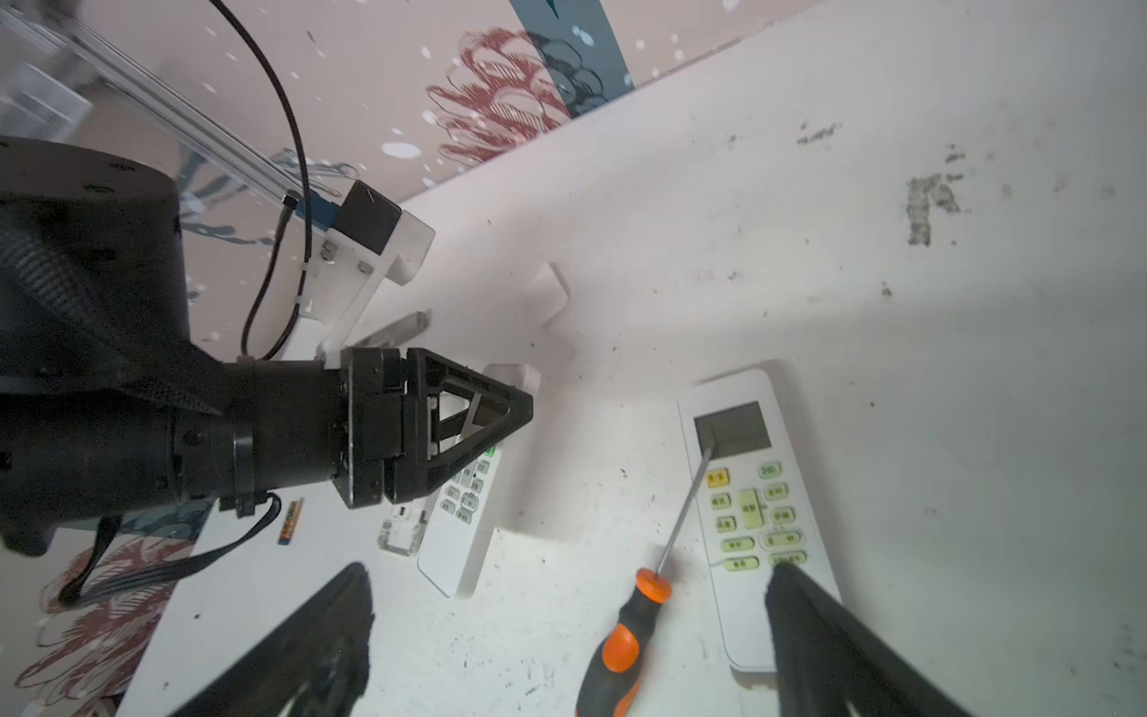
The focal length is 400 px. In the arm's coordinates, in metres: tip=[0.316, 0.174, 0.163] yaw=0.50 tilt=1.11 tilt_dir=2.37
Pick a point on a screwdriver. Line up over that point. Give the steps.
Screwdriver: at (648, 584)
Going straight down, the gripper lands at: (715, 602)
Gap right in the picture ~ -0.031 m
Gap up in the picture ~ 0.009 m
Picture right, in the arm's axes = (cos(yaw), sin(yaw)) = (cos(0.50), sin(0.50)) = (0.878, 0.479)
Picture up, in the arm's axes = (-sin(yaw), cos(yaw)) = (-0.479, 0.878)
Move = gap right * picture right + gap up * picture up = -0.031 * (0.878, 0.479) + 0.009 * (-0.479, 0.878) = (-0.032, -0.007) m
Target = tip + move = (0.316, 0.174) + (-0.032, -0.007) = (0.284, 0.167) m
Length of the move = sqrt((-0.032)**2 + (-0.007)**2) = 0.033 m
Already lined up (within 0.02 m)? 0.033 >= 0.02, so no
